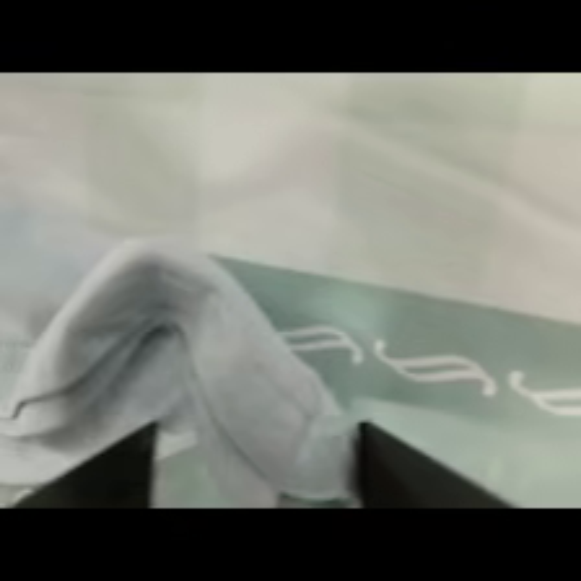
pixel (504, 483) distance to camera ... 7.0in.
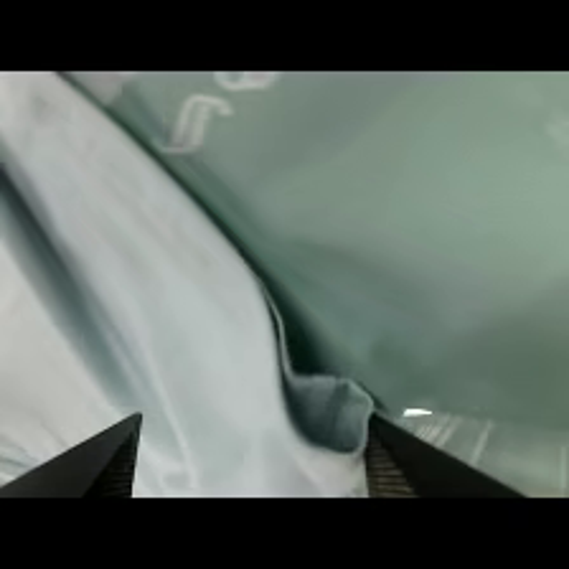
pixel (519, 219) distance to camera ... 4.7in.
